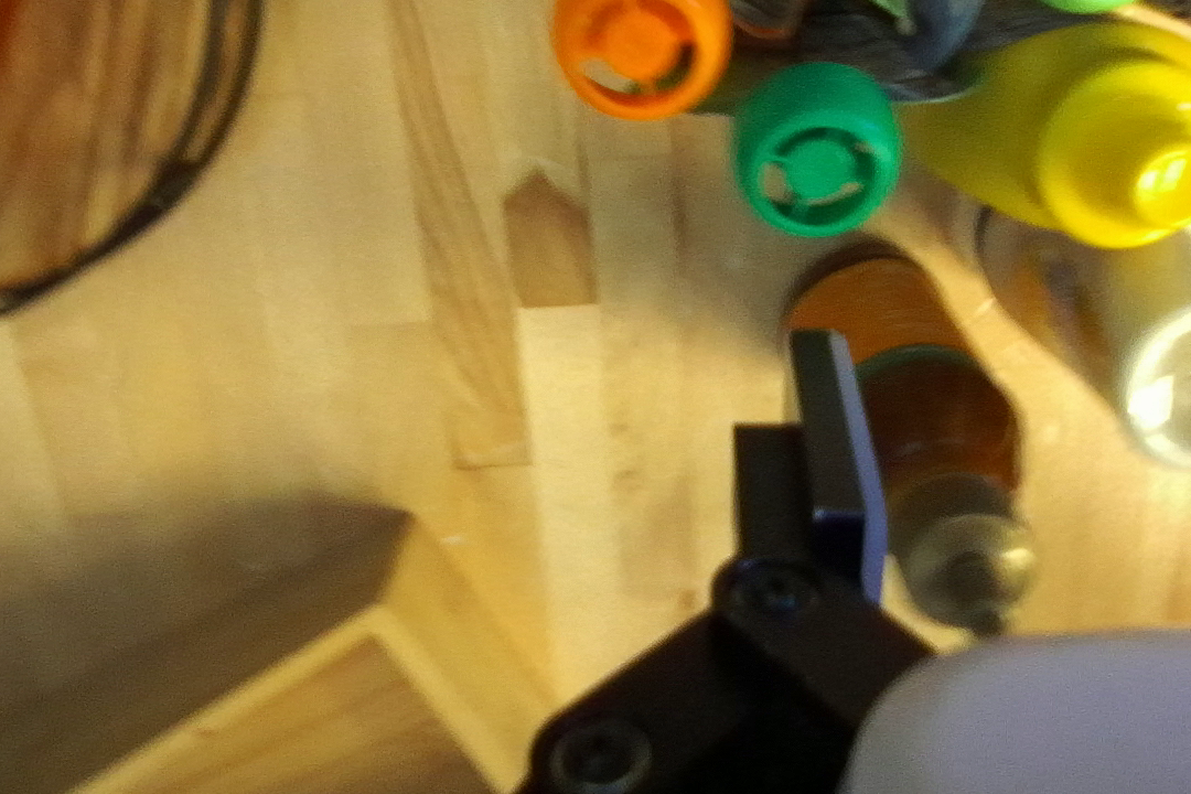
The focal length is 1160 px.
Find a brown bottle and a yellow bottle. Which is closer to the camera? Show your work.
Brown bottle: pixel (944, 426), depth ≈ 28.3 cm
Yellow bottle: pixel (1084, 137), depth ≈ 23.7 cm
Comparison: 23.7 < 28.3
Closer: yellow bottle
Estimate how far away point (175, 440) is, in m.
0.41
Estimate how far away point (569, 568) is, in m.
0.43
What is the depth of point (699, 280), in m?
0.39
